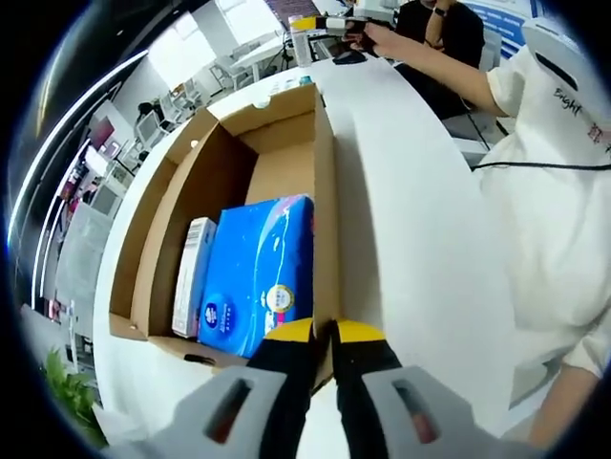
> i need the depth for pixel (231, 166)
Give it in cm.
It's 24.5 cm away.
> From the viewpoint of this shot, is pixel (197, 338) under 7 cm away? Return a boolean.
false
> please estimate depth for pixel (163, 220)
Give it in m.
The camera is 0.168 m from pixel (163, 220).
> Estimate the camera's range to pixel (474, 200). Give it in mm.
Pixel (474, 200) sits about 191 mm away.
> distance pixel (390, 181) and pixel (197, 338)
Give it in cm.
Best guess: 26.3 cm.
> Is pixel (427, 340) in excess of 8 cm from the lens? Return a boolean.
true
